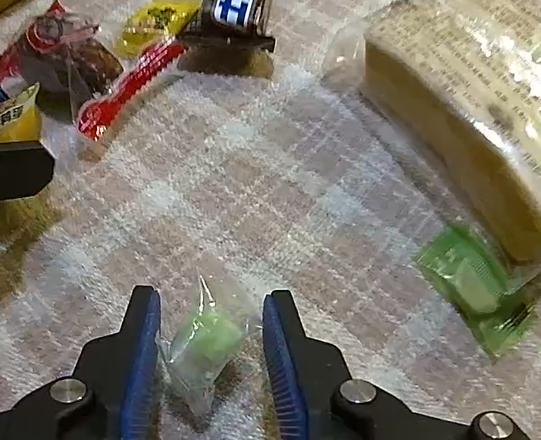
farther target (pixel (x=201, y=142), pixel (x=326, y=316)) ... Pixel (x=201, y=142)
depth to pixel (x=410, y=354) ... 0.138 m
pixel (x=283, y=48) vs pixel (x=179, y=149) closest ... Pixel (x=179, y=149)
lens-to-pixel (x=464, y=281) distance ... 0.146 m
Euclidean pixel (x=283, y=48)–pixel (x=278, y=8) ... 0.029 m
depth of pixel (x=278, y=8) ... 0.212 m
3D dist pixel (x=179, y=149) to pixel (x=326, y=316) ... 0.082 m
